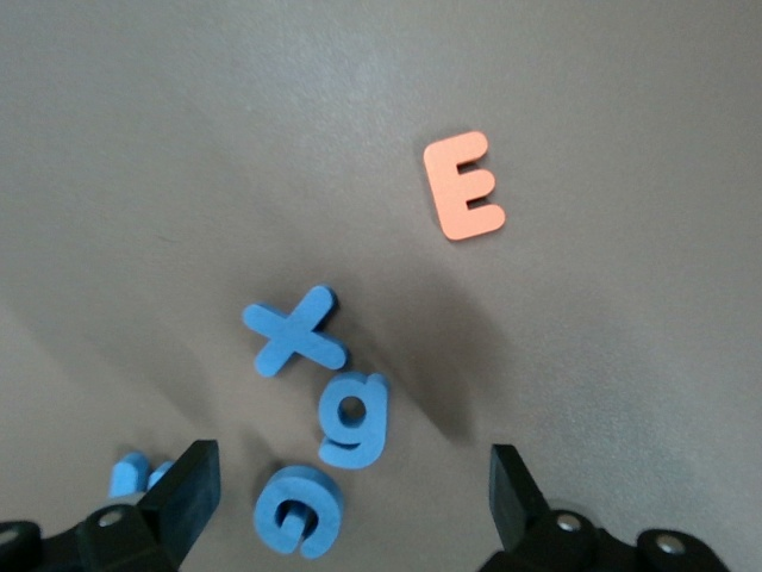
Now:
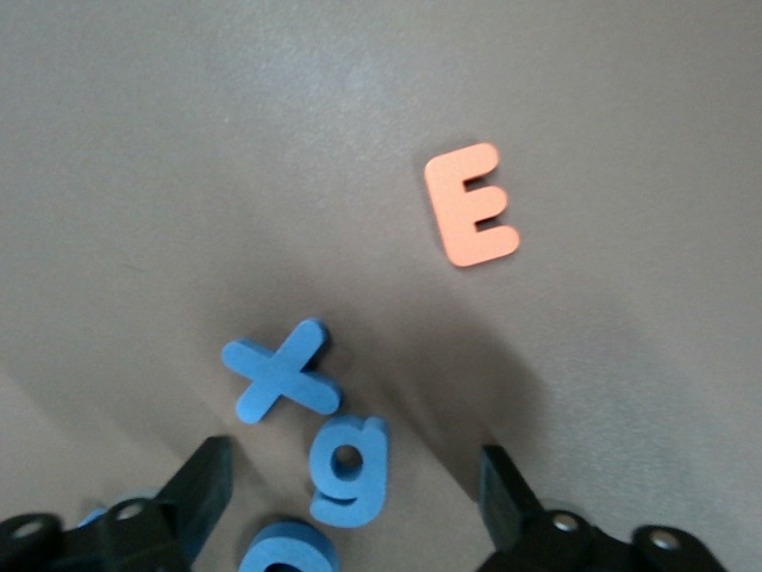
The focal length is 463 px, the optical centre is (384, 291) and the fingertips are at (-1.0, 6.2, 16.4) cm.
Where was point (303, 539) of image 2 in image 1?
[311, 478]
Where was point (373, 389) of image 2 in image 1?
[375, 348]
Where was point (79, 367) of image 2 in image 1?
[115, 327]
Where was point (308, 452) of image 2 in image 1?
[318, 402]
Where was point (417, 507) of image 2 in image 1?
[413, 453]
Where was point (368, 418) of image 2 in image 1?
[371, 374]
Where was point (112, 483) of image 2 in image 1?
[144, 430]
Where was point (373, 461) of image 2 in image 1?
[375, 411]
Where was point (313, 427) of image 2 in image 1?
[323, 380]
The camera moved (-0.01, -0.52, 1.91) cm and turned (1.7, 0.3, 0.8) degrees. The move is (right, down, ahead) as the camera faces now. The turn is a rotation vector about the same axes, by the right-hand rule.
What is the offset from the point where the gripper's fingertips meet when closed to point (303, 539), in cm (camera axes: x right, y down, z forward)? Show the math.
Match in image 1: (311, 478)
Lens distortion: small
With the camera's turn undone = (311, 478) rotated by (-1.7, -0.3, -0.8) degrees = (310, 495)
Disparity in y = 495 - 539 = -44 px
Pixels from centre = 495 - 291 = 204 px
Depth = (focal length * move down - pixels from centre * move ahead) / disparity = (463 * (-0.52) - 204 * 1.91) / (-44) = (-240.76 - 389.64) / (-44) = -630.4 / (-44) = 14.3 cm
Right of the camera = (x - centre x) * depth / focal length = (303 - 384) * 14.3 / 463 = -2.5 cm
Down from the camera = (y - centre y) * depth / focal length = (539 - 291) * 14.3 / 463 = 7.7 cm
Offset = (right, down, depth) - fingertips = (-2.5, 7.7, 14.3) - (-1.0, 6.2, 16.4) = (-1.5, 1.5, -2.1) cm
Between the fingers? maybe
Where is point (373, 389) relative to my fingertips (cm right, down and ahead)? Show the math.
Match in image 1: (375, 348)
Lens distortion: small
With the camera's turn undone = (375, 348) rotated by (-1.7, -0.3, -0.8) degrees = (373, 362)
Disparity in y = 362 - 389 = -27 px
Pixels from centre = 362 - 291 = 71 px
Depth = (focal length * move down - pixels from centre * move ahead) / disparity = (463 * (-0.52) - 71 * 1.91) / (-27) = (-240.76 - 135.61) / (-27) = -376.37 / (-27) = 13.9 cm
Right of the camera = (x - centre x) * depth / focal length = (373 - 384) * 13.9 / 463 = -0.3 cm
Down from the camera = (y - centre y) * depth / focal length = (389 - 291) * 13.9 / 463 = 2.9 cm
Offset = (right, down, depth) - fingertips = (-0.3, 2.9, 13.9) - (-1.0, 6.2, 16.4) = (0.7, -3.3, -2.5) cm
Between the fingers? no
